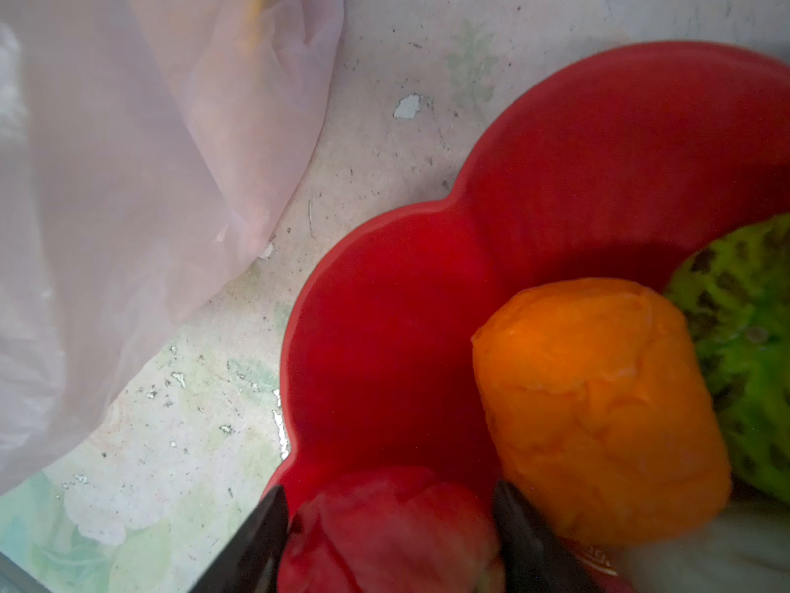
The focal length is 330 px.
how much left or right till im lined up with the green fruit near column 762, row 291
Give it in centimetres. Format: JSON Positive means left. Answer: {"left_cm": -8.6}
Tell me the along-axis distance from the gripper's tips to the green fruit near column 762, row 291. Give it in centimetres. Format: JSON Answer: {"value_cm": 0.7}
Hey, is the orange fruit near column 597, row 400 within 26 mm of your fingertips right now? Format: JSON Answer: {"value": false}
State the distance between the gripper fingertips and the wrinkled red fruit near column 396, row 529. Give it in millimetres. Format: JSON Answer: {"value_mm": 24}
